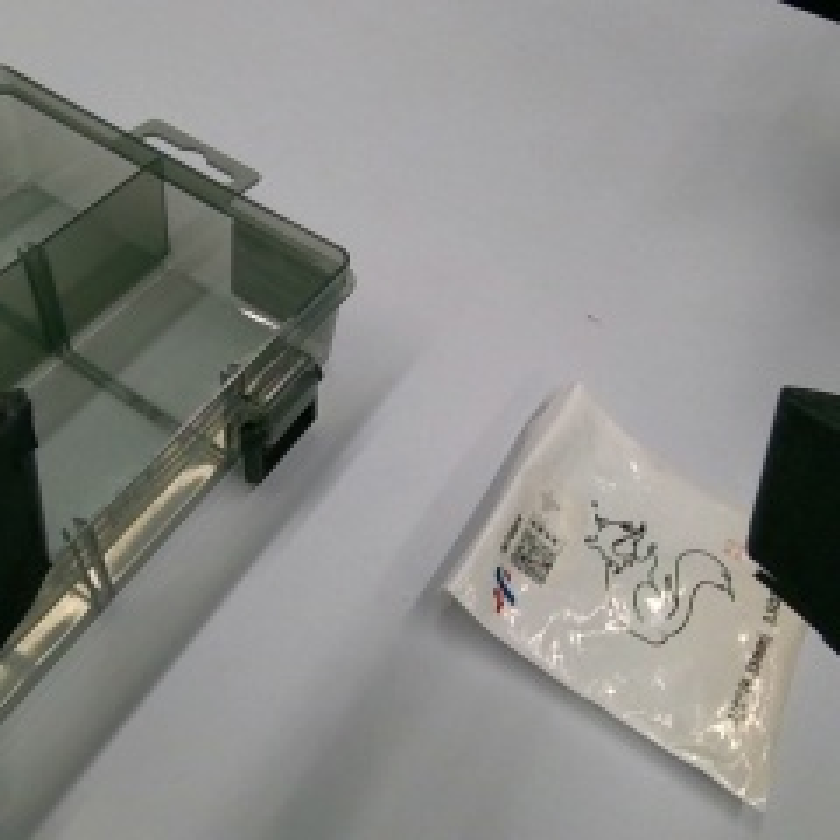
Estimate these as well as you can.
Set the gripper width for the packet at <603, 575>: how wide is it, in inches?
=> 3.3
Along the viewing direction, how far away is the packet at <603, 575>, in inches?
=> 7.9
